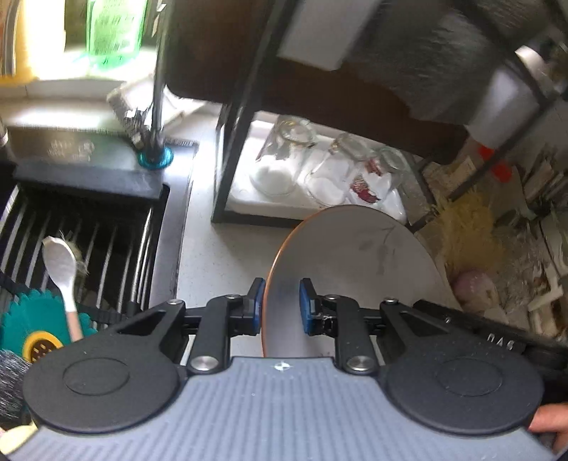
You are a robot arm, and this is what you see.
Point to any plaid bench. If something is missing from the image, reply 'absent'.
absent
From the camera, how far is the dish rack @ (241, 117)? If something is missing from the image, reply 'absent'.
0.168 meters.
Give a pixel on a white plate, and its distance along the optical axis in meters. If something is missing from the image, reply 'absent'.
(359, 248), 0.202 meters
